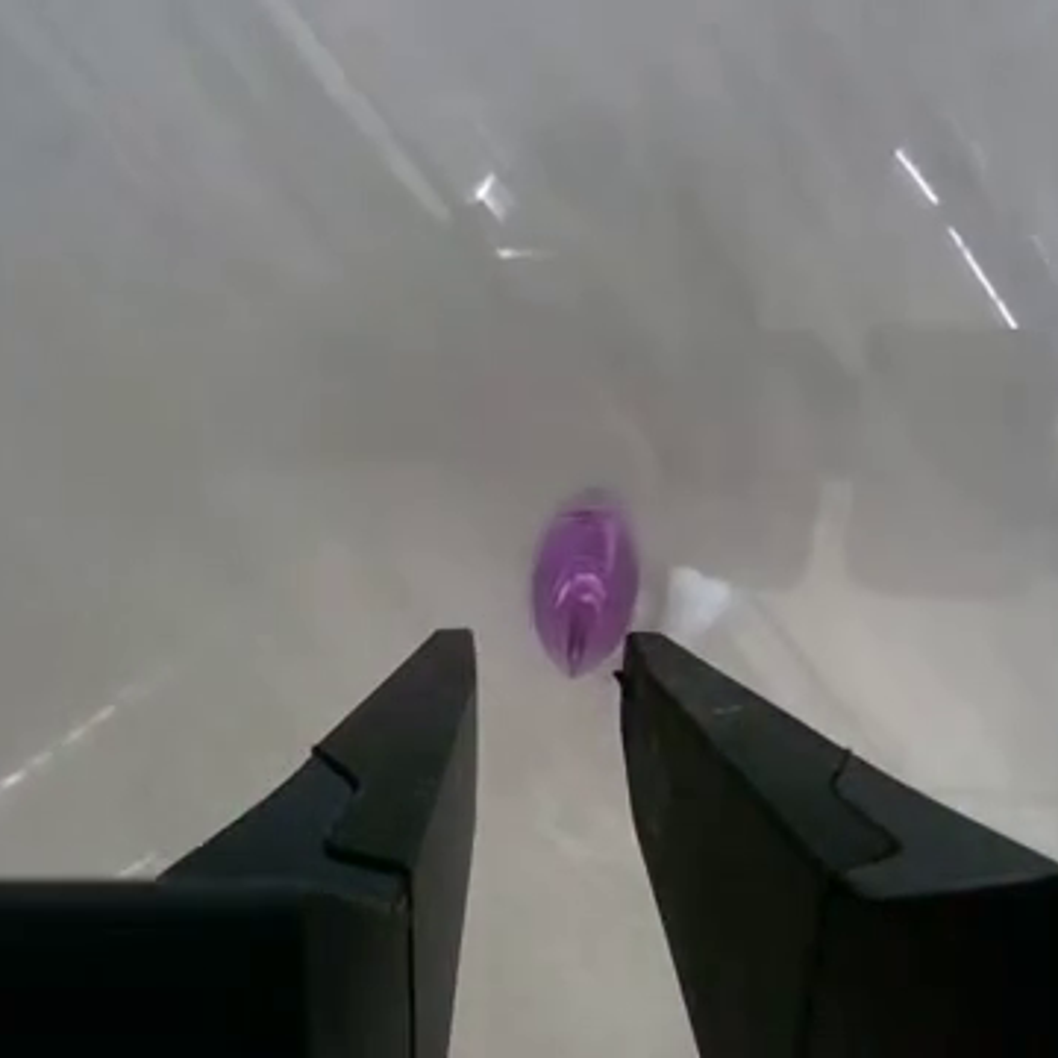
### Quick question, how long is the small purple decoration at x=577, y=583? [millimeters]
25 millimetres

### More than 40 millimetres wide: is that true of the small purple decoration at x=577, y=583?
no

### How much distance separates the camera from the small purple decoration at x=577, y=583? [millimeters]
135 millimetres

